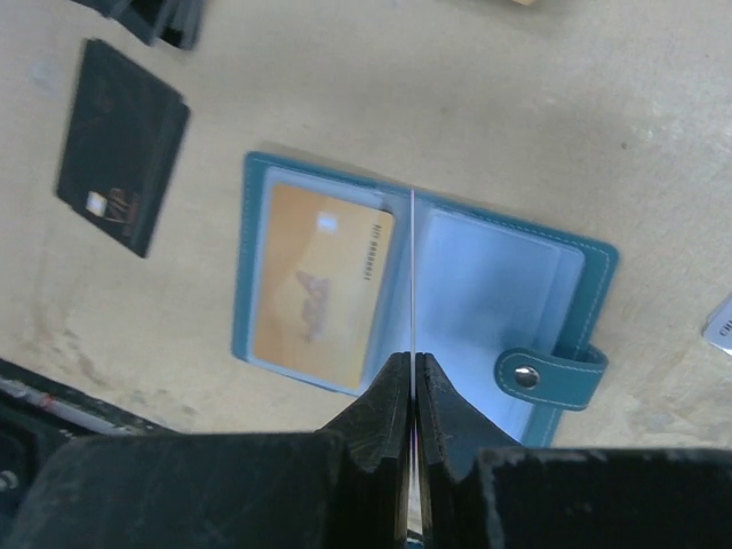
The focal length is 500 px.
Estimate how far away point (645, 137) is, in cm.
17.6
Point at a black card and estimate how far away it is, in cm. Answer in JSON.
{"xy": [130, 113], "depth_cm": 23.4}
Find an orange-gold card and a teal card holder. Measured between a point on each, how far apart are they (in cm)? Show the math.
Orange-gold card: at (328, 233), depth ~ 21.0 cm
Teal card holder: at (514, 277), depth ~ 19.2 cm
Offset in the image plane ~ 7.7 cm
Depth offset = 21.0 - 19.2 = 1.8 cm
Total distance = sqrt(offset in the image plane**2 + depth offset**2) = sqrt(7.7**2 + 1.8**2) = 7.9 cm
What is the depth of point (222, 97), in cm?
22.0
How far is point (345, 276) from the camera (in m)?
0.21
